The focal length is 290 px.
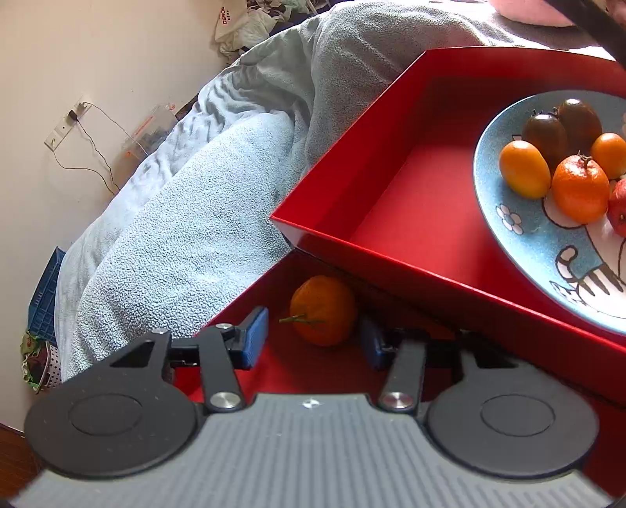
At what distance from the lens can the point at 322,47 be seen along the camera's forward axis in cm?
26.6

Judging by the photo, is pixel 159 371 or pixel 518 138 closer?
pixel 159 371

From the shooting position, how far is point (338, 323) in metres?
0.143

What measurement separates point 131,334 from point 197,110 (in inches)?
32.59

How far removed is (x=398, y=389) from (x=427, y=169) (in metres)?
0.187

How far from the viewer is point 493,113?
20.6 centimetres

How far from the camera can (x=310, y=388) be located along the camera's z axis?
5.72 inches

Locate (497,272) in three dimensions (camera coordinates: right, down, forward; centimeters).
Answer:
(10.4, 1.5, 14.1)

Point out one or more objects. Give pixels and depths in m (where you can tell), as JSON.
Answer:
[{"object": "pale blue blanket", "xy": [187, 218], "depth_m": 0.253}, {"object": "blue crate", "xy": [47, 289]}, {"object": "orange mandarin", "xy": [323, 309], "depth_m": 0.143}, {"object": "blue plate", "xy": [525, 237], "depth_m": 0.131}]

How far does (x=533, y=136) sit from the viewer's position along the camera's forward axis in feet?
0.456

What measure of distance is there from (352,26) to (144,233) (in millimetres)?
283

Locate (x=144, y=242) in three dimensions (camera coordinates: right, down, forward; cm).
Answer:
(-14.3, -0.4, 21.9)

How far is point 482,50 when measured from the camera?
7.21 inches

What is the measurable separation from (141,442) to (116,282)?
19.3cm

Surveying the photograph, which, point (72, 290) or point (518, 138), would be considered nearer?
point (518, 138)

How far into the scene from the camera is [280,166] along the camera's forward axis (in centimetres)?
36.8

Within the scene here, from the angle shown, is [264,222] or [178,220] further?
[264,222]

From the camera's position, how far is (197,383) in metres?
0.162
